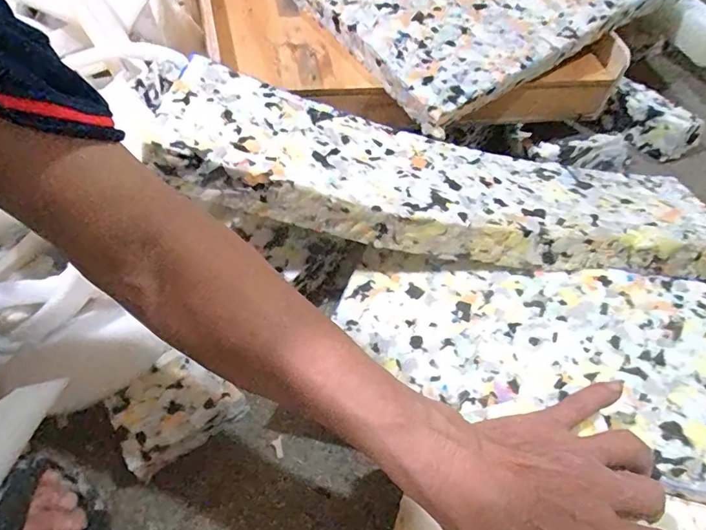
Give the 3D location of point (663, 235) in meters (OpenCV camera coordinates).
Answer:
(0.290, -0.027, 0.438)

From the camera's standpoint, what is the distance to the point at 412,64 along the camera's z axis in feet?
1.748

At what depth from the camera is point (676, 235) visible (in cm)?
43.8

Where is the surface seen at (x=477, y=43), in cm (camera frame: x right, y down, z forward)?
(14.5, -25.5, 55.4)

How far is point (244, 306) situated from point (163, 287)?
0.162ft

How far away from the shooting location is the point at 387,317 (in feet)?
1.409

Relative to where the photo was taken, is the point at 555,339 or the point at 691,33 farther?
the point at 691,33

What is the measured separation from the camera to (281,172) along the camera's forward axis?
0.402 metres

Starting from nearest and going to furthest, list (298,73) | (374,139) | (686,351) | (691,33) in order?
1. (686,351)
2. (374,139)
3. (298,73)
4. (691,33)

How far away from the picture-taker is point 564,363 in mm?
380

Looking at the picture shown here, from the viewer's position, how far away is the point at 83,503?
1.245 feet

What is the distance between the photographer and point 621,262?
44.5 centimetres

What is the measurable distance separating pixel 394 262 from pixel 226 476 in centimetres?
24.6

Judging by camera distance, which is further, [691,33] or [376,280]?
[691,33]

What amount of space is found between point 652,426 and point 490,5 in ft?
1.653

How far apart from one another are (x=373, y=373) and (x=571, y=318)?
22.5 cm

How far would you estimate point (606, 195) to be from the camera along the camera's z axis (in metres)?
0.505

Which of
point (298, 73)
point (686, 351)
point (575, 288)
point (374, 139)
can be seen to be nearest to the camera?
point (686, 351)

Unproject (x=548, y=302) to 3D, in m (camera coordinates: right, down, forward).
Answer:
(0.177, 0.034, 0.424)

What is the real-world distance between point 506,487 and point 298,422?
0.219 metres

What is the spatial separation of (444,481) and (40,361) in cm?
44.4

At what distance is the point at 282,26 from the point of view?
58.7 centimetres

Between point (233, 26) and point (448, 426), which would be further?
point (233, 26)
